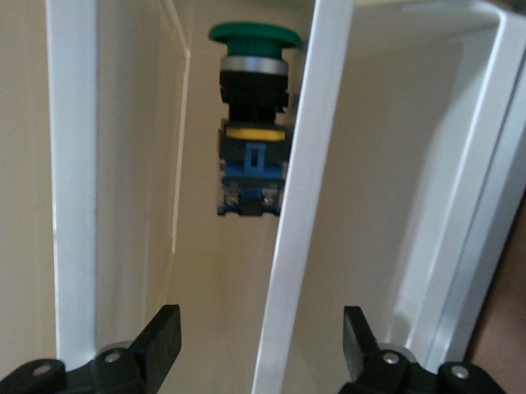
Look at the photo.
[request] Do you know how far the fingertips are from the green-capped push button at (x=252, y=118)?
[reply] Approx. 100 millimeters.
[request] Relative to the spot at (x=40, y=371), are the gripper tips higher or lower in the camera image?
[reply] Higher.
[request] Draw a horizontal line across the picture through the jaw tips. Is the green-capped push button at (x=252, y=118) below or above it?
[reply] Above.
